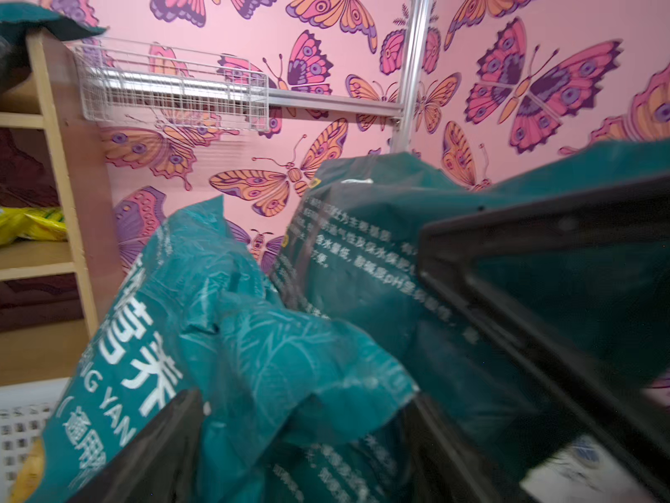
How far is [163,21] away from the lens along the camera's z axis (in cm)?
49.4

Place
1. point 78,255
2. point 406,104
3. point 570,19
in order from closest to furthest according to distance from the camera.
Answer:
point 78,255 → point 570,19 → point 406,104

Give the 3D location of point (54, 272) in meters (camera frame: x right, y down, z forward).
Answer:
(-0.324, 0.023, 0.291)

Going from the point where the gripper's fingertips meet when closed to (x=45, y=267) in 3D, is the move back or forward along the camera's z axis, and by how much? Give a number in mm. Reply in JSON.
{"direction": "forward", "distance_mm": 191}

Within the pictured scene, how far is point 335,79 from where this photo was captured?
0.69 m

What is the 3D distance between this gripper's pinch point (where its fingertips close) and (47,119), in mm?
362

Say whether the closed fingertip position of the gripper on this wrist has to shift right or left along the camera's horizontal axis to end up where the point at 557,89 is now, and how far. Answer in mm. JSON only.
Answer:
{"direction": "right", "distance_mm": 376}

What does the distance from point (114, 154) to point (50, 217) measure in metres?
0.25

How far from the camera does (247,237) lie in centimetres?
69.9

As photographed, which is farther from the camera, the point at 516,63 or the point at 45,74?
the point at 516,63

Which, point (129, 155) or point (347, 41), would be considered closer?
point (129, 155)

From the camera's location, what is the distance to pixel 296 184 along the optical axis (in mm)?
720

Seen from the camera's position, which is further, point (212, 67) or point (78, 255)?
point (212, 67)

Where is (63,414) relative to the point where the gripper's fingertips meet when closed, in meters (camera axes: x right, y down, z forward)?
(-0.107, 0.017, 0.015)

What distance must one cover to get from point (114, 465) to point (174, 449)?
14 mm

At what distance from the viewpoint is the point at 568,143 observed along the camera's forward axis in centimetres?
50.4

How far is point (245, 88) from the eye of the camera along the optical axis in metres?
0.56

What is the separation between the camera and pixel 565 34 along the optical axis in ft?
1.61

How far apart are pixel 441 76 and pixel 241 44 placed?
1.535 ft

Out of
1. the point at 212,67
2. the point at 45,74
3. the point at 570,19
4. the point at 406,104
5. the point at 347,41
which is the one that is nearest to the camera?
the point at 45,74

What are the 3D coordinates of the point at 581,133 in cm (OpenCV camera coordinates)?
(38.4, -17.5, 48.7)

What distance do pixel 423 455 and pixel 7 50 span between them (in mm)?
419

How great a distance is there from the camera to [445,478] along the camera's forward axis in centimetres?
6.6

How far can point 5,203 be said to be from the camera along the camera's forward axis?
0.45 metres

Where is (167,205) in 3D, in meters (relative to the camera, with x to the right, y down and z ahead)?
(-0.373, -0.096, 0.586)

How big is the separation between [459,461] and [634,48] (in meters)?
0.61

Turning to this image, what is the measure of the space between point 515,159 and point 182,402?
660mm
